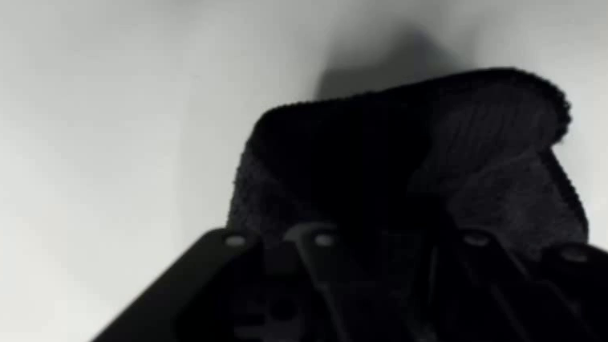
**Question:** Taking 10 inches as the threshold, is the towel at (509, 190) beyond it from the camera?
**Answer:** nope

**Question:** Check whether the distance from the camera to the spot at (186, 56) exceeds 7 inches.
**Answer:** yep

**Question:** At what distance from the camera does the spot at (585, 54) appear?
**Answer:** It's 8.8 inches away.

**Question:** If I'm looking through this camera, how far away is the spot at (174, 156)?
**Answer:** Depth: 9.7 inches.

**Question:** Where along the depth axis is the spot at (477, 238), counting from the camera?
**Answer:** I'd say 5.1 inches.

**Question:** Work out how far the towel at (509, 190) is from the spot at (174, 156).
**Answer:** Straight line: 5.5 inches.

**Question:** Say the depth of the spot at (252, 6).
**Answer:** Somewhere near 9.0 inches.

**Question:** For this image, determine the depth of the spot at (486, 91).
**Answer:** Around 6.2 inches.

